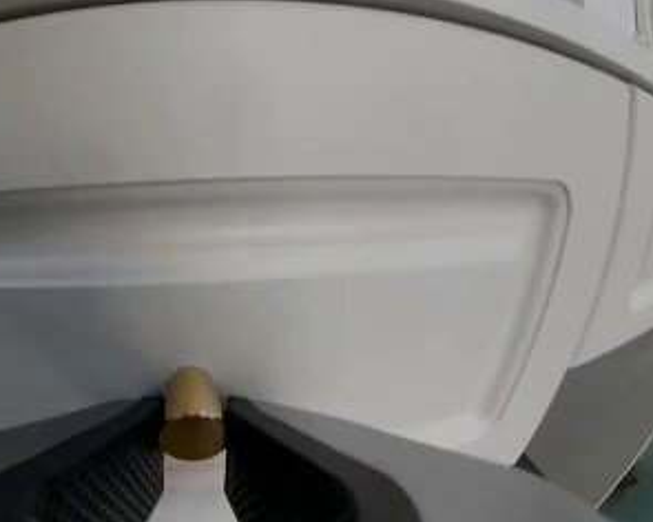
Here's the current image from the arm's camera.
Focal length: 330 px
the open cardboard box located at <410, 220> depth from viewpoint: open cardboard box not found
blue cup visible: false
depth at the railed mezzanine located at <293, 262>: no railed mezzanine in view
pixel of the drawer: <191, 275>
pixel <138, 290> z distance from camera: 3.7 in
